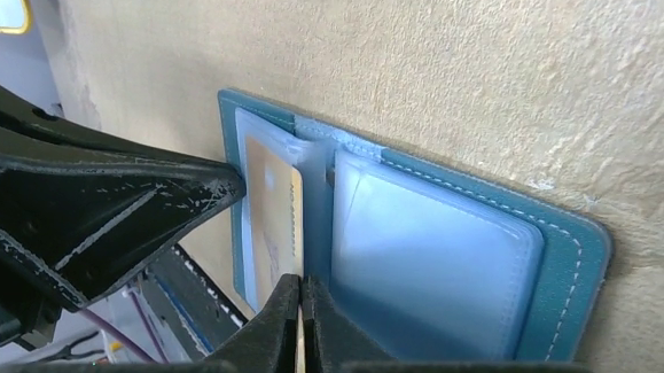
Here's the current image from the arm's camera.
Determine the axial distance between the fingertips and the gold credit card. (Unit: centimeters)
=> 3.5
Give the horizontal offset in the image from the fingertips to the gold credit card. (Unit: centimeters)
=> 1.0 left
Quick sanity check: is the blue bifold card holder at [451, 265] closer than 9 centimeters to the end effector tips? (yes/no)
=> yes
